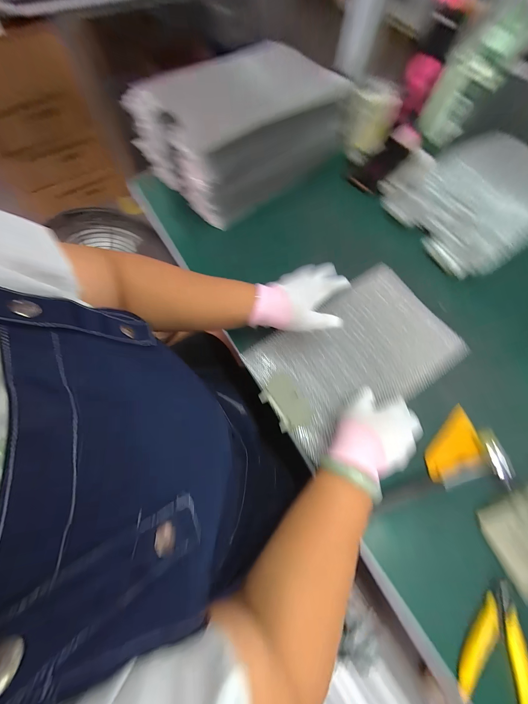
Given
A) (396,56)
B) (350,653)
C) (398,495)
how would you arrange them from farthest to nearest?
(396,56), (350,653), (398,495)

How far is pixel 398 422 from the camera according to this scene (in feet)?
1.107

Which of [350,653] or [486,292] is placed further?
[486,292]

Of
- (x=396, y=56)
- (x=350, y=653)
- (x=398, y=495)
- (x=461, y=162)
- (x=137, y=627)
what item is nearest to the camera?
(x=137, y=627)

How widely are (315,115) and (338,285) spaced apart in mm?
347

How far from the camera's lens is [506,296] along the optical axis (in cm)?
56.1

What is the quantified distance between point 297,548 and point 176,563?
13.2cm

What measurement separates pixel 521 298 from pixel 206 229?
2.278 feet

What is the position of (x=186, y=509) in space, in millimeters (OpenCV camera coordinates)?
(-56, 113, 178)

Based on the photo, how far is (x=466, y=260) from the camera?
478mm

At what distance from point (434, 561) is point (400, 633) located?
0.603ft

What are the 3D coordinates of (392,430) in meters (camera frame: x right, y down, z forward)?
(0.170, 0.104, 0.333)

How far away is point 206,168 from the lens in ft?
1.373

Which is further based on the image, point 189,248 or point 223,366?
point 189,248

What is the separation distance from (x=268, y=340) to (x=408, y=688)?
1.845 feet

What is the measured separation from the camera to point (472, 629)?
0.964ft

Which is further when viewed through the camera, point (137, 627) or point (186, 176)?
point (186, 176)

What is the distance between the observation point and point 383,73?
512 millimetres

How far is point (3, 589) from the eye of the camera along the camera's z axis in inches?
4.19

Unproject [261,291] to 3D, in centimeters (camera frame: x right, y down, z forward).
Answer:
(-0.4, -8.4, 34.6)

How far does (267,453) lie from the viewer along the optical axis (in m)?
0.443

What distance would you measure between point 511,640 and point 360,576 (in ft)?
0.689

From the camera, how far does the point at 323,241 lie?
24.96 inches
